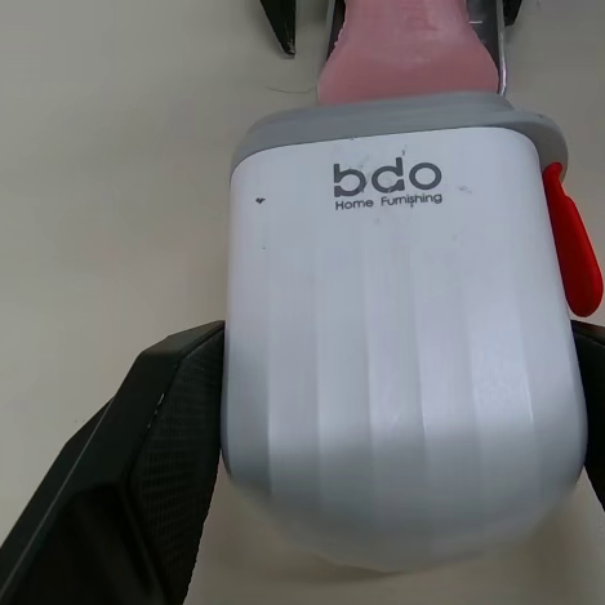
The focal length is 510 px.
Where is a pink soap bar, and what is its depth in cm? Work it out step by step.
Location: (401, 48)
Edge pixels: (334, 52), (479, 41)
Size in the image = √((479 - 334)² + (52 - 41)²) = 145 px
Real size ≈ 3.5 cm
Depth = focal length · real size / size in the image = 510 · 3.5 / 145 = 12.3 cm
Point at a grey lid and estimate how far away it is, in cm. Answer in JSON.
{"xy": [453, 110], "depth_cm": 9.3}
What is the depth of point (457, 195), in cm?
8.7
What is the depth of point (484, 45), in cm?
13.6
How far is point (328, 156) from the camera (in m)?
0.092
